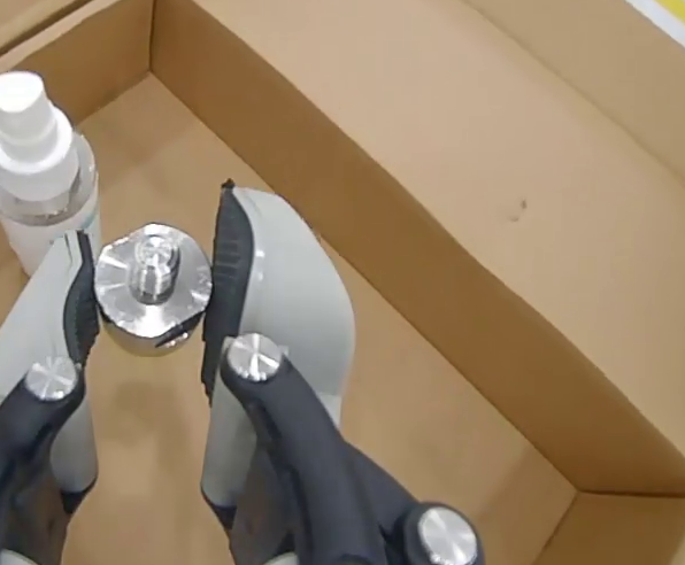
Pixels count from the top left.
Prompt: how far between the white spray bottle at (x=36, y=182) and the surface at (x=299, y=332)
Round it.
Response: 0.10 metres or so.

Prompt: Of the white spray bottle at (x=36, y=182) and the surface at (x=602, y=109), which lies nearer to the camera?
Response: I'd say the white spray bottle at (x=36, y=182).

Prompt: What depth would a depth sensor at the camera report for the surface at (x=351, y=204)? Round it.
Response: I'd estimate 0.27 metres.

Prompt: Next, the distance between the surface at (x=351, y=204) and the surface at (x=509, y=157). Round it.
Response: Somewhere around 0.08 metres.

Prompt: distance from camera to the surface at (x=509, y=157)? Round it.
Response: I'd estimate 0.29 metres.

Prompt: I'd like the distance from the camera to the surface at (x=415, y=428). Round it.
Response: 0.28 metres.

